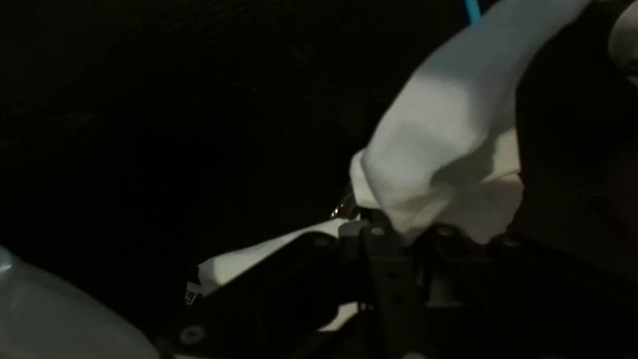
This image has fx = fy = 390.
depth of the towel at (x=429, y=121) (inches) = 5
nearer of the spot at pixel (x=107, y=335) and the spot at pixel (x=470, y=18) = spot at pixel (x=107, y=335)
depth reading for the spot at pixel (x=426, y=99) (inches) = 5
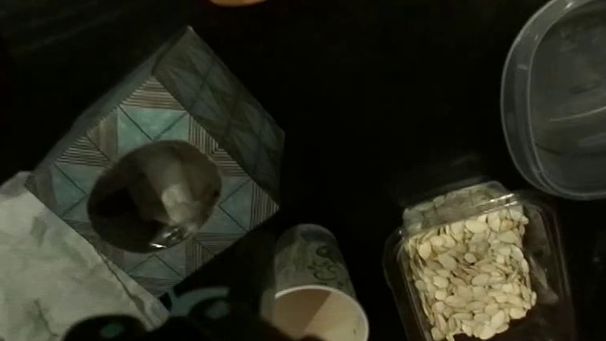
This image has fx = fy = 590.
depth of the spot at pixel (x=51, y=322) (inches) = 22
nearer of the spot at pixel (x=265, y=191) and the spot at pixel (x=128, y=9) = spot at pixel (x=265, y=191)
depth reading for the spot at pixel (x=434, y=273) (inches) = 20
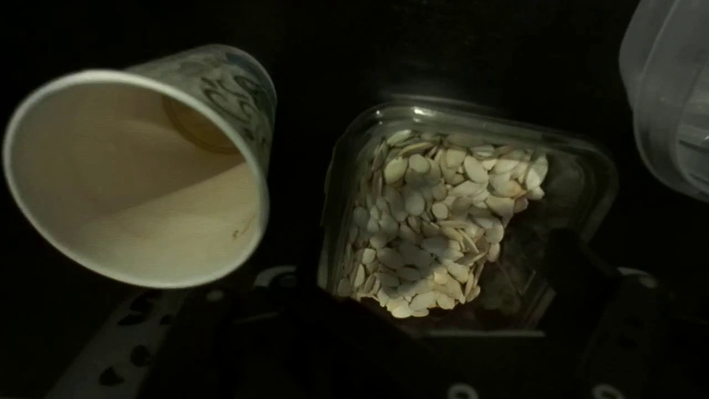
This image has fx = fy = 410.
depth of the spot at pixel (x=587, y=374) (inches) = 3
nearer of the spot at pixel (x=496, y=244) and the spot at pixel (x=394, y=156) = spot at pixel (x=394, y=156)
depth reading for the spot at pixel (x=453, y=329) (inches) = 12
